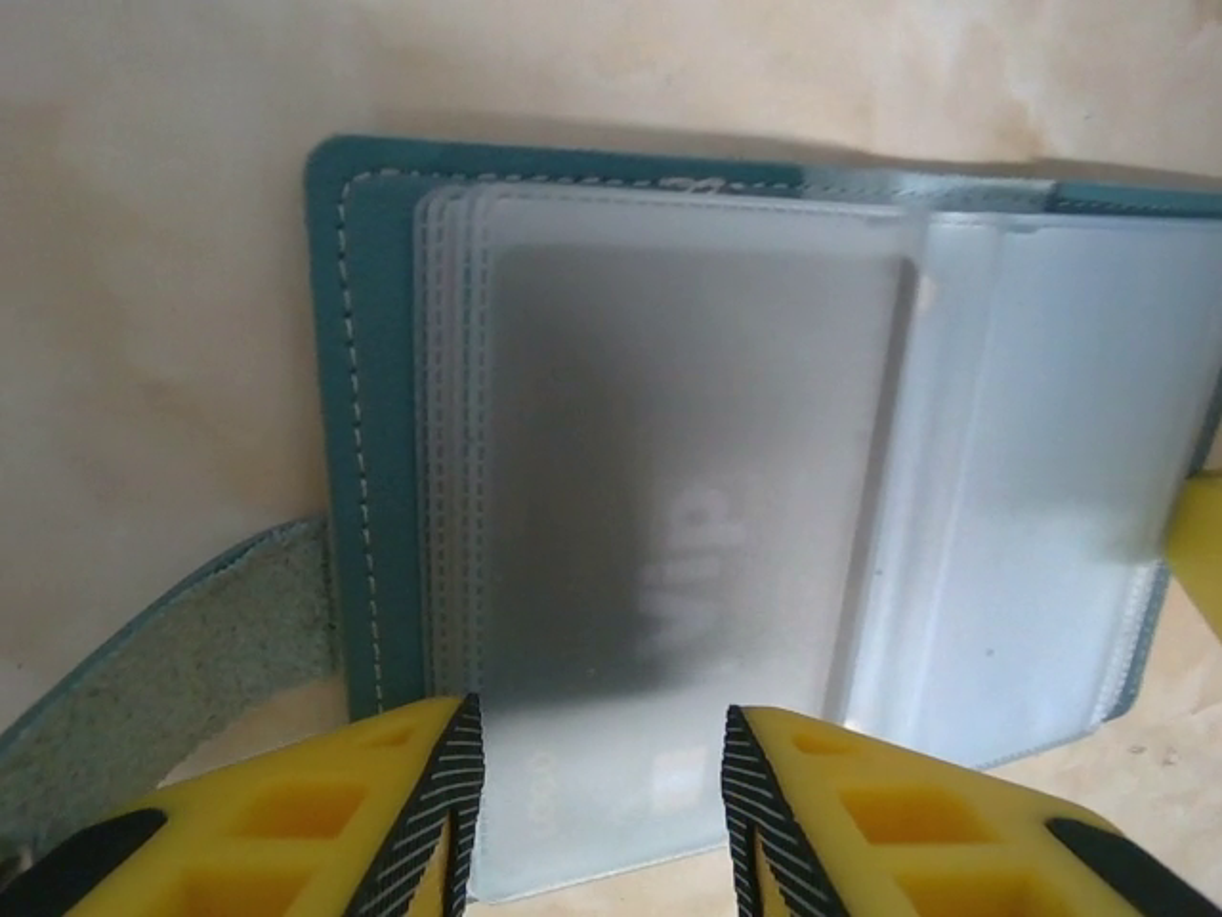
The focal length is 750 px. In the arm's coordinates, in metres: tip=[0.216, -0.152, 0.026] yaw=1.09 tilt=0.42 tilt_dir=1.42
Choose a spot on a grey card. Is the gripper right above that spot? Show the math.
Grey card: pixel (669, 554)
Where the gripper would land: (584, 708)
Offset right in the image ≈ 0.010 m
Offset up in the image ≈ 0.021 m
Image right, in the arm's axes = (cos(yaw), sin(yaw)) = (cos(1.09), sin(1.09)) = (0.462, 0.887)
Image up, in the arm's axes = (-sin(yaw), cos(yaw)) = (-0.887, 0.462)
Move = offset right * image right + offset up * image up = 0.010 * (0.462, 0.887) + 0.021 * (-0.887, 0.462) = (-0.014, 0.019) m
Goal = tip + move = (0.216, -0.152) + (-0.014, 0.019) = (0.202, -0.133) m
Distance to move = sqrt((-0.014)^2 + 0.019^2) = 0.024 m
Lined up (within 0.02 m)? 0.024 >= 0.02, so no
